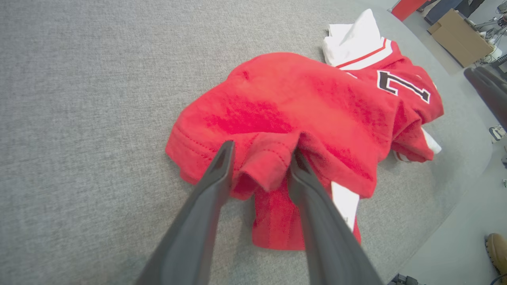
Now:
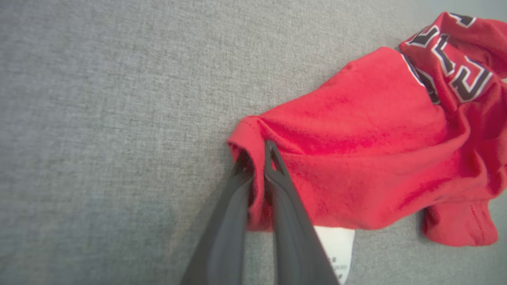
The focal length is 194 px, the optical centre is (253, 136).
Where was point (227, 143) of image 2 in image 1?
moved
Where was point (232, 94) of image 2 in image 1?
[86, 154]
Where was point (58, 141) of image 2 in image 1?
out of view
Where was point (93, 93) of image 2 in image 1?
out of view
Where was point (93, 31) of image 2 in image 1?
out of view
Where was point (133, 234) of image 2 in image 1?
out of view
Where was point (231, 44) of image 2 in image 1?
[78, 110]
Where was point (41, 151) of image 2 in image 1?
out of view
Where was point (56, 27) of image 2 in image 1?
out of view
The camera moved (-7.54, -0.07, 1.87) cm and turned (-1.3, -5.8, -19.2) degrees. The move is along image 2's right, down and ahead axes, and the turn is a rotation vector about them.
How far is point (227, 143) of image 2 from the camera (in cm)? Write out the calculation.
In image 1: it moved, so can't triangulate
Depth ≈ 9.4 cm
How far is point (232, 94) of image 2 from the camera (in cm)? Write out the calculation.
In image 1: (86, 154)
Lens distortion: too large to triangulate
Depth ≈ 10.3 cm
